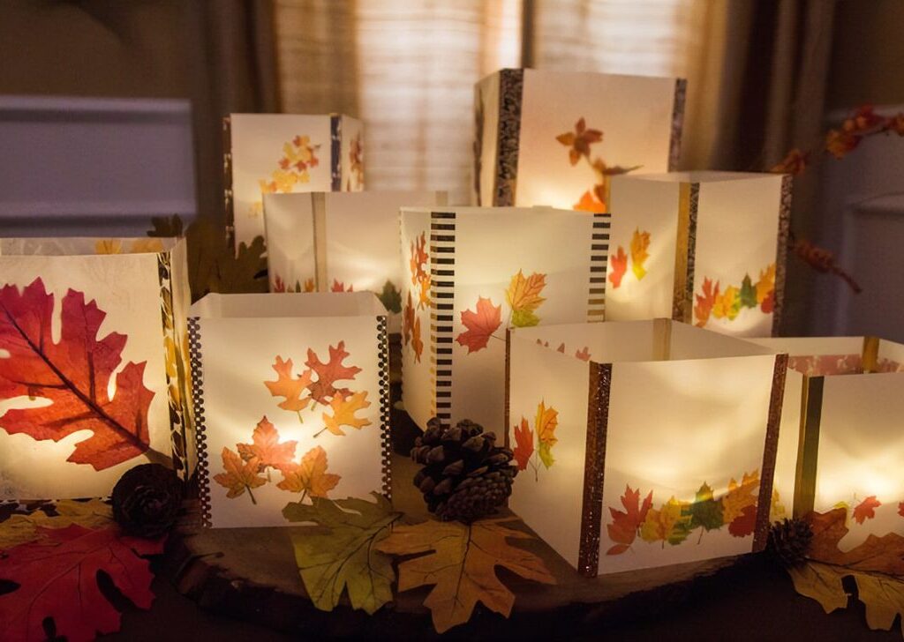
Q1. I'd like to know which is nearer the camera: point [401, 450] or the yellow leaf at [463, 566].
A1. the yellow leaf at [463, 566]

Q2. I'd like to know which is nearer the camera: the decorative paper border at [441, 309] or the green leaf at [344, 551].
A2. the green leaf

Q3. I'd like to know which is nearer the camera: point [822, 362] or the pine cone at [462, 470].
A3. the pine cone at [462, 470]

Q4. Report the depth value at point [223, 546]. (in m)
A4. about 0.699 meters

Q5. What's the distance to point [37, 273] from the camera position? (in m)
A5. about 0.723 meters

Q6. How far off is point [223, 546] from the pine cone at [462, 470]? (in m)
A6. about 0.148 meters

